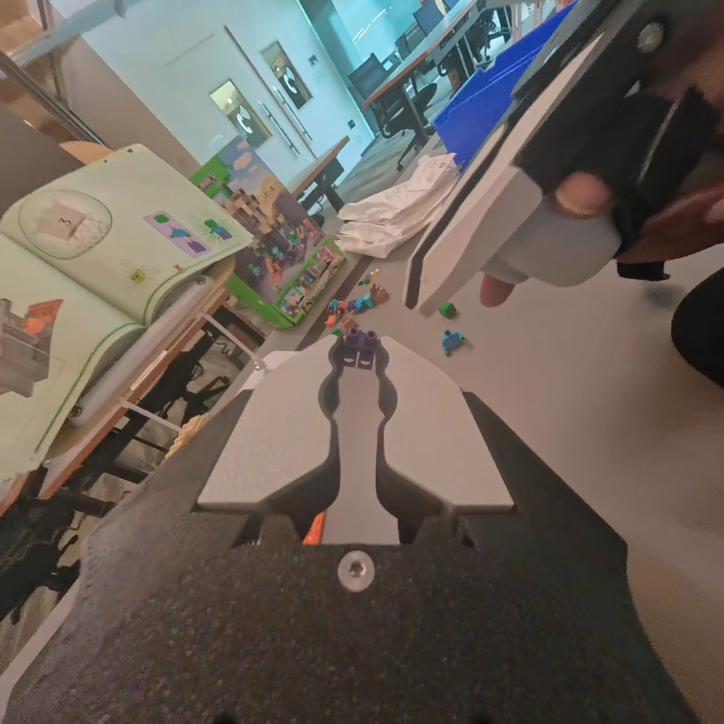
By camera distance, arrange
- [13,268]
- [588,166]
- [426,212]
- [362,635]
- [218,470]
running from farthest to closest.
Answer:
[426,212]
[13,268]
[588,166]
[218,470]
[362,635]

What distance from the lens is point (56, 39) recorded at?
9.775 ft

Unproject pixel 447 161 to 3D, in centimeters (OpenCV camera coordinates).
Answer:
(13.7, -32.3, 48.9)

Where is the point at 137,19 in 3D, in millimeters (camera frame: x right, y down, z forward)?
(-2569, -3925, 3481)

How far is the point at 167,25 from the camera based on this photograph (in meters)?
3.658

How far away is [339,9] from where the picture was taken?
180.47 inches

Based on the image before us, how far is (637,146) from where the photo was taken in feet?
0.288

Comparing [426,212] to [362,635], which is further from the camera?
[426,212]

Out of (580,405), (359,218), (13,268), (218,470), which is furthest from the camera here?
(359,218)

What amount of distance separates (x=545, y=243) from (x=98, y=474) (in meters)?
1.992

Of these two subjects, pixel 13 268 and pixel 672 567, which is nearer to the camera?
pixel 672 567

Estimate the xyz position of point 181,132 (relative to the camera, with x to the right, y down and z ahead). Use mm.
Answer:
(-2311, -2928, 3882)

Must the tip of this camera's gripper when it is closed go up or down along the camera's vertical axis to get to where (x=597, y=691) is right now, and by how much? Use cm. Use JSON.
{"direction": "down", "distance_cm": 5.1}

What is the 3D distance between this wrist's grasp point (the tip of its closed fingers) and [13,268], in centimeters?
39.9

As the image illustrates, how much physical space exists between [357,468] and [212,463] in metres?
0.214

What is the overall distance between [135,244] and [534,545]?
0.438 metres

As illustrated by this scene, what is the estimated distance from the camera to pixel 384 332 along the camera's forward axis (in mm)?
376

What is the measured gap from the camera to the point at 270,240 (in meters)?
0.529

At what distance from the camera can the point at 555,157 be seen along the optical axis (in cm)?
8.9

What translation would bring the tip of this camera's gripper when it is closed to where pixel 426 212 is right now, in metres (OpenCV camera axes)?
(0.106, -0.233, 0.350)

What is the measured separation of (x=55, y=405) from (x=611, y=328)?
18.98 inches

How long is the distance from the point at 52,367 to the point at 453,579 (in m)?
0.405

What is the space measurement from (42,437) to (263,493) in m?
0.368

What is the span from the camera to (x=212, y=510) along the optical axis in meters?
0.062

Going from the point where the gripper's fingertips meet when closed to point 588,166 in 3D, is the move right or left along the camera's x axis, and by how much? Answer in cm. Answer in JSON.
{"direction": "right", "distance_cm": 6.9}

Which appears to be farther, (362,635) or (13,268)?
(13,268)

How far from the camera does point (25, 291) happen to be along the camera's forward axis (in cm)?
30.4
